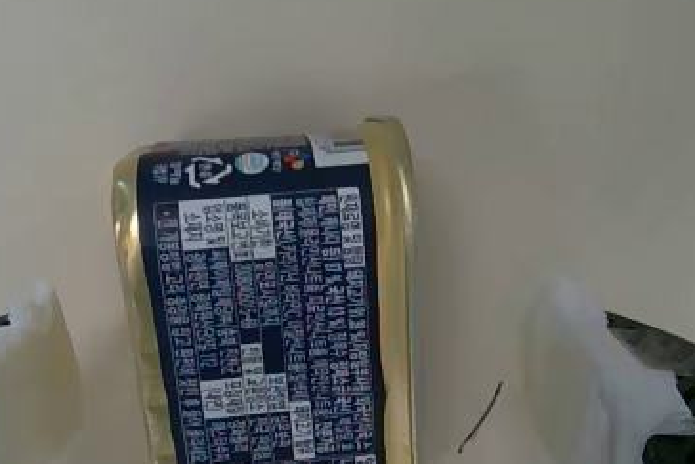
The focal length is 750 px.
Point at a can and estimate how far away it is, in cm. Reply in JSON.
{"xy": [268, 247], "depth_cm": 12.3}
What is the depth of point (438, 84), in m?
0.172
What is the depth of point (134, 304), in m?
0.124
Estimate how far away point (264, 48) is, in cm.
16.2
